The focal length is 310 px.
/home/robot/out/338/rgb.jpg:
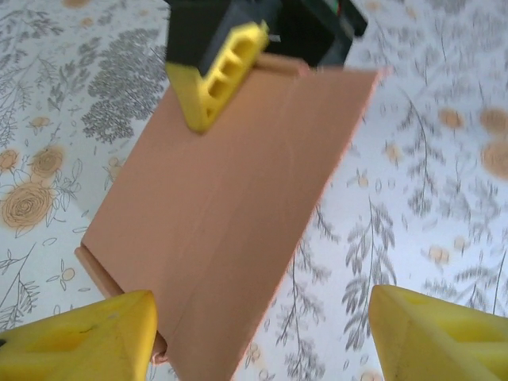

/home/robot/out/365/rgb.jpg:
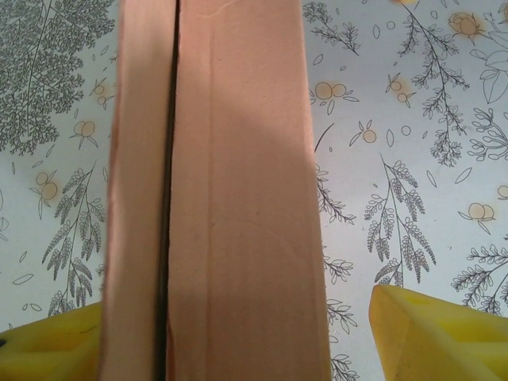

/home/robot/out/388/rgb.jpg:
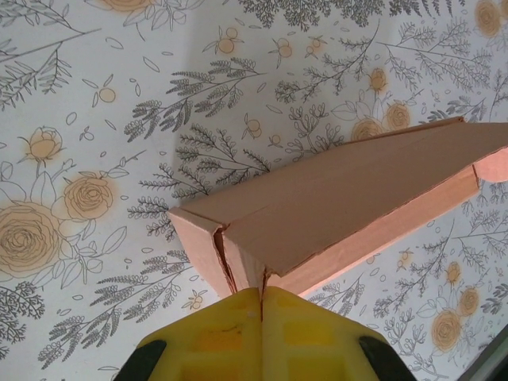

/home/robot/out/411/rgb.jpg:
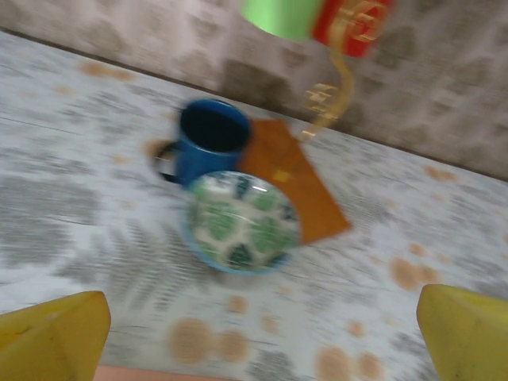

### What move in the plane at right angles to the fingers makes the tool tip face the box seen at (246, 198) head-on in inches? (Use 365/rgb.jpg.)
Go 0.2 inches left and 1.4 inches up.

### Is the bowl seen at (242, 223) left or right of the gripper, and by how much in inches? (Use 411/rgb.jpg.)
Roughly 0.8 inches left for the bowl seen at (242, 223).

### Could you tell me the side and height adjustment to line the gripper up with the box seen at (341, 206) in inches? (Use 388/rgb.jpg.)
Slide 1.3 inches right and 0.4 inches up.

